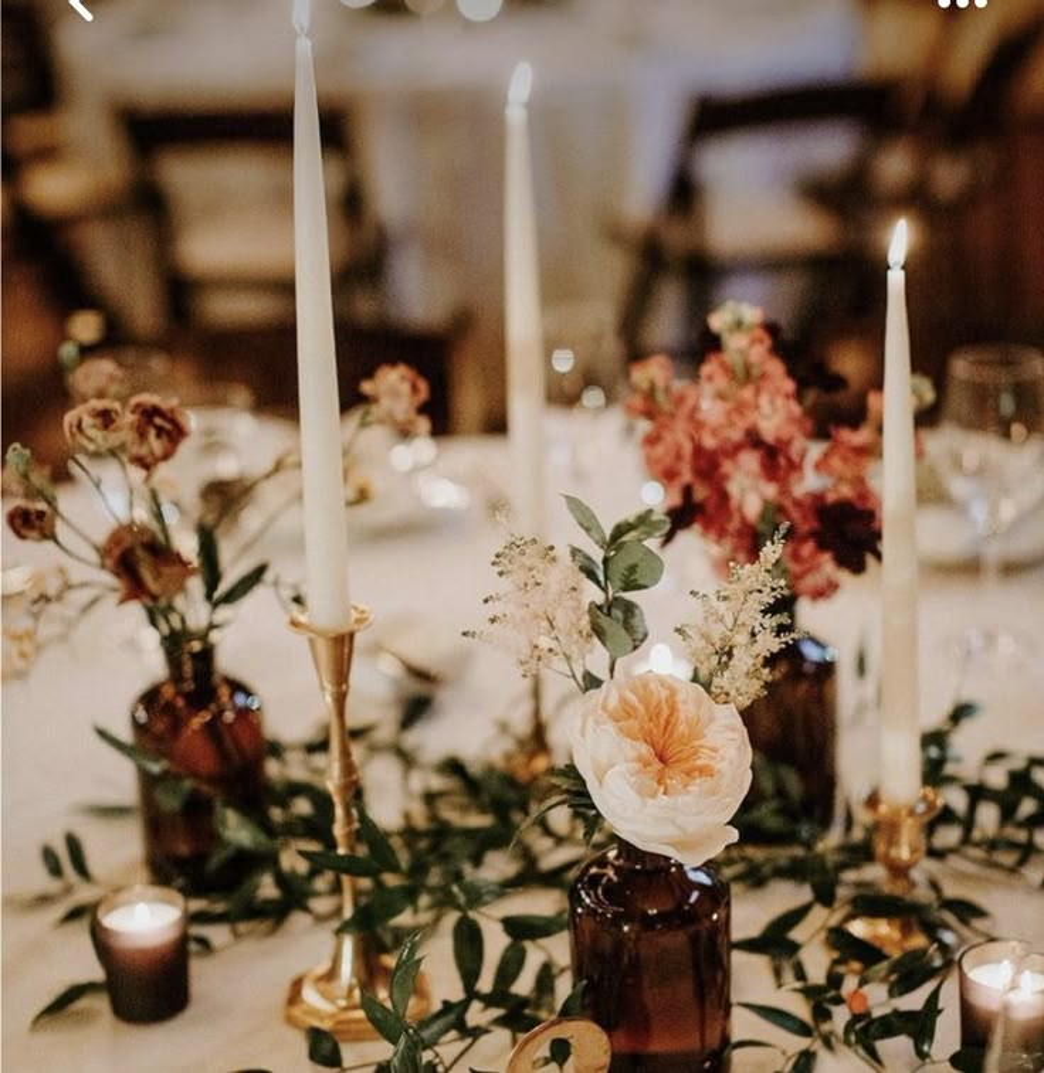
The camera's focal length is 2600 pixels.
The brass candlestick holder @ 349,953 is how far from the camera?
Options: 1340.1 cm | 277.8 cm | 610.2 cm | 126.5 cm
126.5 cm

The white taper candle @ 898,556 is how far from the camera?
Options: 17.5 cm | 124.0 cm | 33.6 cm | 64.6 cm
124.0 cm

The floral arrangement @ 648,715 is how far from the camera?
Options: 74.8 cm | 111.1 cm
111.1 cm

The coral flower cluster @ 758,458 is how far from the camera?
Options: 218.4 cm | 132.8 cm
132.8 cm

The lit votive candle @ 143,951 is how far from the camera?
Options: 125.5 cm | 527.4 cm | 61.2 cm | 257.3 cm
125.5 cm

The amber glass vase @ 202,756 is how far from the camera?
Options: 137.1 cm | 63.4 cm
137.1 cm

